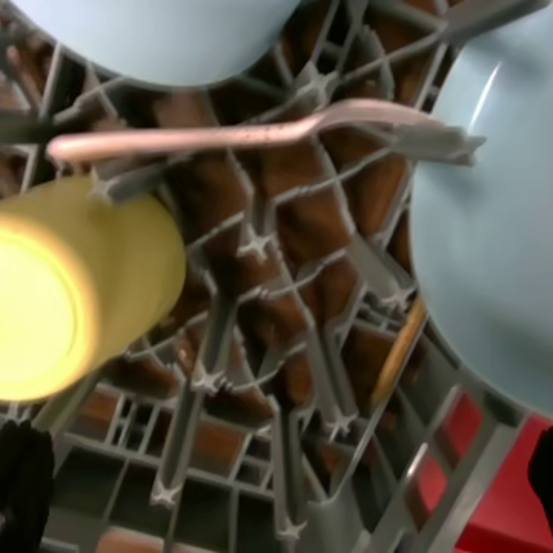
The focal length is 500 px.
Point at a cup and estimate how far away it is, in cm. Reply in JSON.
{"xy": [36, 292], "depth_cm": 13.6}
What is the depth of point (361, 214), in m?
0.250
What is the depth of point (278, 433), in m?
0.268
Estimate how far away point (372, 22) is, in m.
0.221
